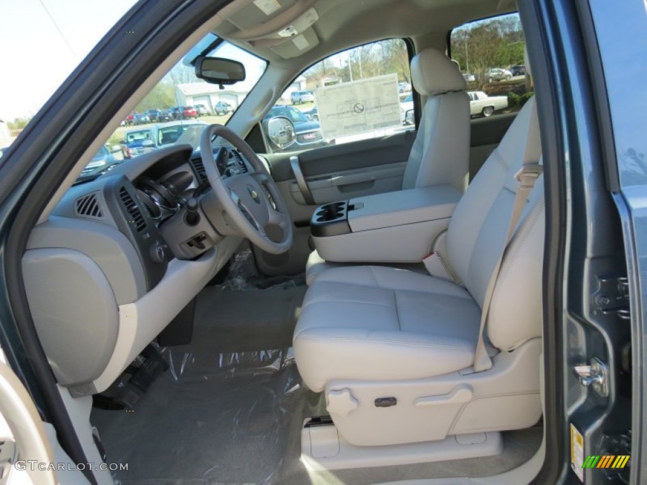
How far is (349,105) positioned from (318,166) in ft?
1.37

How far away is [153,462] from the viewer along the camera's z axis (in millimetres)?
1517

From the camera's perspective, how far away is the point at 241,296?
2338mm

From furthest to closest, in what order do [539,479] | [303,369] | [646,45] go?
[303,369] > [539,479] > [646,45]

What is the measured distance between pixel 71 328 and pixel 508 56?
105 inches

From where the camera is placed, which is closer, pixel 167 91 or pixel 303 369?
pixel 303 369

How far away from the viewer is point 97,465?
116cm

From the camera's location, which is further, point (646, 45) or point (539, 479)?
point (539, 479)

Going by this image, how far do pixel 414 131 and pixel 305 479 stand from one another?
219 centimetres

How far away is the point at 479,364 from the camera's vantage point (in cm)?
119

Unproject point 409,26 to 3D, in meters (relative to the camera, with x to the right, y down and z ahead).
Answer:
(0.49, -1.24, 2.61)

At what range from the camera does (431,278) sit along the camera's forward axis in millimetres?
1721

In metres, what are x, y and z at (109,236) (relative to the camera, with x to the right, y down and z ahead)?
(-0.56, -0.02, 1.19)

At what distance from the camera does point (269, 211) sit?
1.75m

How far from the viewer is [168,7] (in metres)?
0.89

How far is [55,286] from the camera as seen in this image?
1124mm

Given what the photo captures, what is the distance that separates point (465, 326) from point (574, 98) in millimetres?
717

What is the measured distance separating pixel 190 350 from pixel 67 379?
854mm

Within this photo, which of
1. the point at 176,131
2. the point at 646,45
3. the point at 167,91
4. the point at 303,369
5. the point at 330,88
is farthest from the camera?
the point at 330,88

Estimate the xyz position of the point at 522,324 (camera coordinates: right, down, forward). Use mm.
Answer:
(483, 199, 1103)

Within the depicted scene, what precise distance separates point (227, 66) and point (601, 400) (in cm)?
191

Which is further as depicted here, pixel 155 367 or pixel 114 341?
pixel 155 367

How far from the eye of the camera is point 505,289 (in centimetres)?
108
